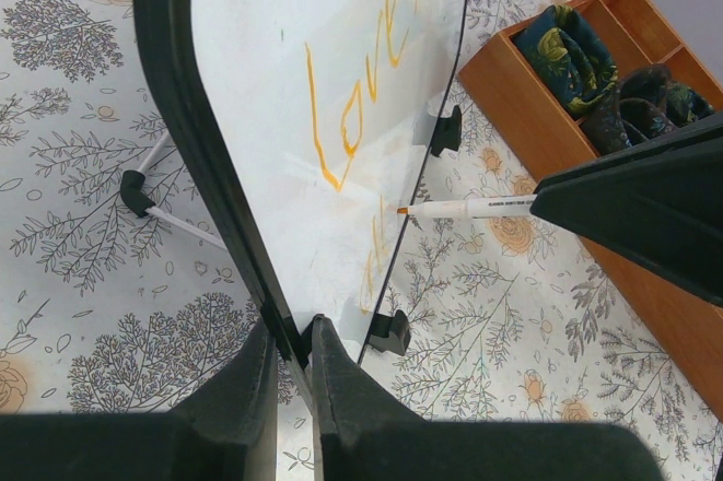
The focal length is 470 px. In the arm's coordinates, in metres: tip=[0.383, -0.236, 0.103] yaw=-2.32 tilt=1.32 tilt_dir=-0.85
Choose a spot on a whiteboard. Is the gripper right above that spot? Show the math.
Whiteboard: pixel (326, 71)
Going straight down, the gripper lands at: (228, 380)
Offset right in the image: about -0.015 m (measured in the arm's xy plane; from this camera angle, the point appears right of the landing spot)
Offset up in the image: about 0.046 m
Image right, in the arm's axes = (cos(yaw), sin(yaw)) = (cos(-2.32), sin(-2.32)) = (-0.681, -0.732)
Image up, in the arm's axes = (-sin(yaw), cos(yaw)) = (0.732, -0.681)
Move = offset right * image right + offset up * image up = -0.015 * (-0.681, -0.732) + 0.046 * (0.732, -0.681) = (0.044, -0.020) m
New position = tip + move = (0.383, -0.236) + (0.044, -0.020) = (0.427, -0.256) m
Distance to move = sqrt(0.044^2 + (-0.020)^2) = 0.048 m
Lined up (within 0.02 m)? 0.048 >= 0.02, so no
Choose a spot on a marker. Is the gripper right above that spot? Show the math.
Marker: pixel (500, 207)
Going straight down, the gripper lands at: (228, 380)
Offset right in the image: about 0.102 m
Offset up in the image: about 0.070 m
Image right, in the arm's axes = (cos(yaw), sin(yaw)) = (cos(-2.32), sin(-2.32)) = (-0.681, -0.732)
Image up, in the arm's axes = (-sin(yaw), cos(yaw)) = (0.732, -0.681)
Move = offset right * image right + offset up * image up = 0.102 * (-0.681, -0.732) + 0.070 * (0.732, -0.681) = (-0.018, -0.122) m
New position = tip + move = (0.383, -0.236) + (-0.018, -0.122) = (0.365, -0.358) m
Distance to move = sqrt((-0.018)^2 + (-0.122)^2) = 0.123 m
Lined up (within 0.02 m)? 0.123 >= 0.02, so no
